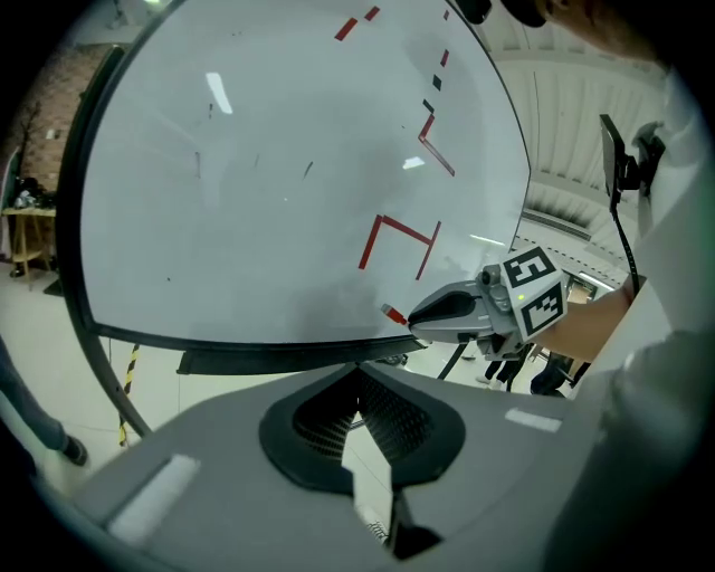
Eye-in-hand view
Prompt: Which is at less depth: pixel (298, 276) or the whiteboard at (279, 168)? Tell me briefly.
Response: Going with the whiteboard at (279, 168).

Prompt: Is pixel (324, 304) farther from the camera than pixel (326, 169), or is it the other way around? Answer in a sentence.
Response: I think pixel (324, 304).

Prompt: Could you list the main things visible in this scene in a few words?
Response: Whiteboard, red strips, grippers, black-and-white markers, a person's arm

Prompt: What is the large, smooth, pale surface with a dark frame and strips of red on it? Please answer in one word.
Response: Whiteboard

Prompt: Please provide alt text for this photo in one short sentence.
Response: A gripper holds a small red piece against a board marked with red strips in an indoor space.

